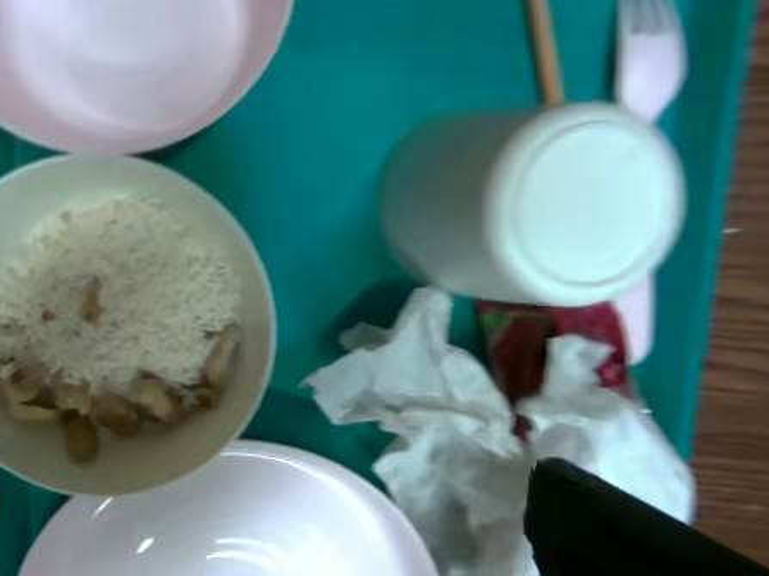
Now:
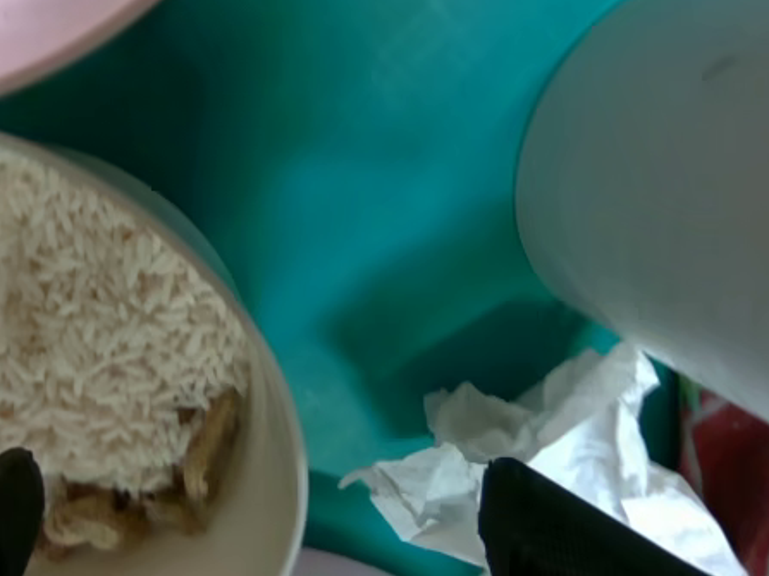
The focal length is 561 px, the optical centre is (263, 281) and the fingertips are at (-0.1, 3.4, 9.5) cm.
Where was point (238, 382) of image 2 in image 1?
[237, 317]
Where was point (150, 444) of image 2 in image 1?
[188, 350]
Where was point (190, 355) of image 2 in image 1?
[211, 300]
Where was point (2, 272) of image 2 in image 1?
[117, 252]
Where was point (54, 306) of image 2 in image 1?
[143, 269]
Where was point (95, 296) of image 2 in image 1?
[165, 265]
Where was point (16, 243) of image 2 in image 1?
[125, 238]
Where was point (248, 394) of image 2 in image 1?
[243, 325]
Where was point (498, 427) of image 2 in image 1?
[377, 341]
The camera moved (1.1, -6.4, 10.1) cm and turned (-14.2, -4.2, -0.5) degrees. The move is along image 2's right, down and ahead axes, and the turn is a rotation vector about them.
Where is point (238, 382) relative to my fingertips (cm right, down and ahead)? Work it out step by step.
Match in image 1: (237, 317)
Lens distortion: small
With the camera's turn undone = (237, 317) rotated by (14.2, 4.2, 0.5) degrees = (279, 177)
Disparity in y = 177 - 382 = -205 px
Pixels from centre = 177 - 281 = -104 px
Depth = (focal length * move down - pixels from centre * move ahead) / disparity = (561 * (-6.4) - (-104) * 10.1) / (-205) = (-3590.4 - (-1050.4)) / (-205) = -2540 / (-205) = 12.4 cm
Right of the camera = (x - centre x) * depth / focal length = (238 - 263) * 12.4 / 561 = -0.6 cm
Down from the camera = (y - centre y) * depth / focal length = (382 - 281) * 12.4 / 561 = 2.2 cm
Offset = (right, down, depth) - fingertips = (-0.6, 2.2, 12.4) - (-0.1, 3.4, 9.5) = (-0.5, -1.2, 2.9) cm
Between the fingers? no
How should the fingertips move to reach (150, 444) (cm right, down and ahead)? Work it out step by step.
Match in image 1: (188, 350)
Lens distortion: small
With the camera's turn undone = (188, 350) rotated by (14.2, 4.2, 0.5) degrees = (230, 210)
Disparity in y = 210 - 444 = -234 px
Pixels from centre = 210 - 281 = -71 px
Depth = (focal length * move down - pixels from centre * move ahead) / disparity = (561 * (-6.4) - (-71) * 10.1) / (-234) = (-3590.4 - (-717.1)) / (-234) = -2873.3 / (-234) = 12.3 cm
Right of the camera = (x - centre x) * depth / focal length = (150 - 263) * 12.3 / 561 = -2.5 cm
Down from the camera = (y - centre y) * depth / focal length = (444 - 281) * 12.3 / 561 = 3.6 cm
Offset = (right, down, depth) - fingertips = (-2.5, 3.6, 12.3) - (-0.1, 3.4, 9.5) = (-2.4, 0.2, 2.8) cm
Between the fingers? no
